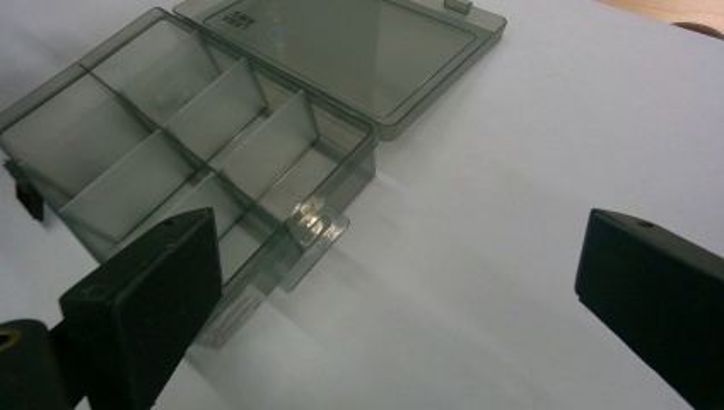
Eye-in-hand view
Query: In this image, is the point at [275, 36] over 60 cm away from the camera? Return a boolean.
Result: false
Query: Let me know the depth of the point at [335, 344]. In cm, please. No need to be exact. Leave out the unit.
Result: 18
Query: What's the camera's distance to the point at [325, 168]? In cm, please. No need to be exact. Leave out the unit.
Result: 22
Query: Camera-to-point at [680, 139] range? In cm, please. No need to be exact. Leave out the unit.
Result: 20
